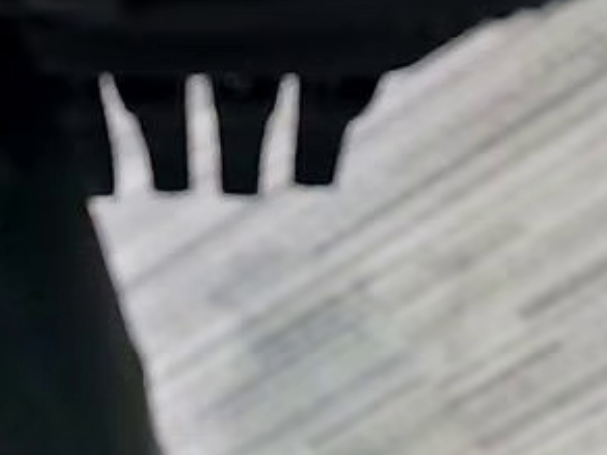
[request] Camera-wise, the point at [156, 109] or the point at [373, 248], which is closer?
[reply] point at [156, 109]
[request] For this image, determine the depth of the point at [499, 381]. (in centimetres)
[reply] 56.1
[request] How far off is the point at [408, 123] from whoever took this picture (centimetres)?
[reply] 59.9
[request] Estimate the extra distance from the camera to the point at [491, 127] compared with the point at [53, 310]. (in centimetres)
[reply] 52.8
